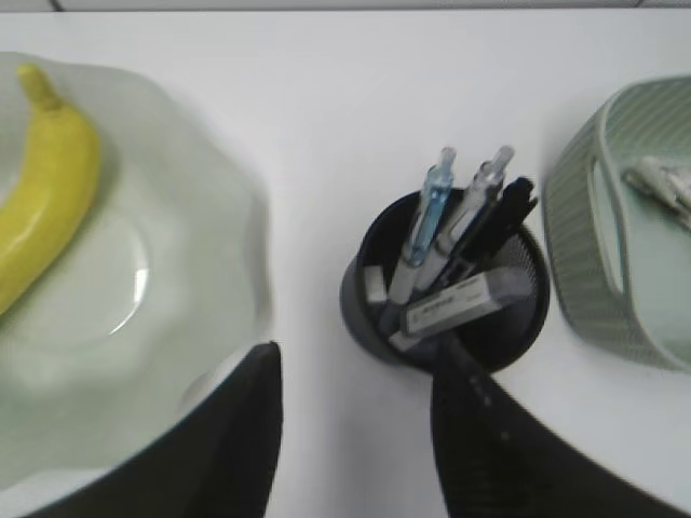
Question: Follow the gripper's pointing line: does it get within 5.1 cm of the basket @ (620,253)?
(1) No
(2) Yes
Answer: 1

Question: Camera distance of the basket @ (620,253)?
(1) 13 cm
(2) 24 cm
Answer: 2

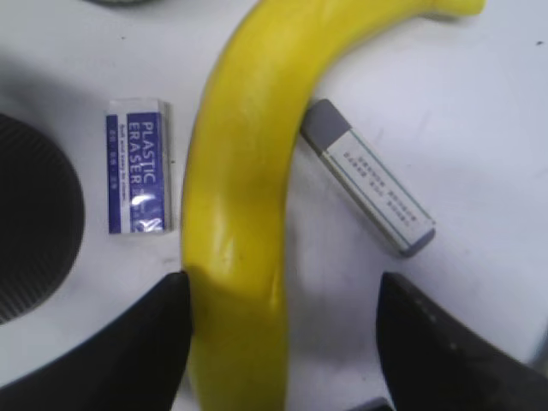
Question: Follow the gripper's pointing line: does it get within 2 cm of the eraser @ (139,200)?
(1) Yes
(2) No
Answer: 2

Question: Camera distance of the eraser @ (139,200)?
(1) 15 cm
(2) 10 cm
Answer: 1

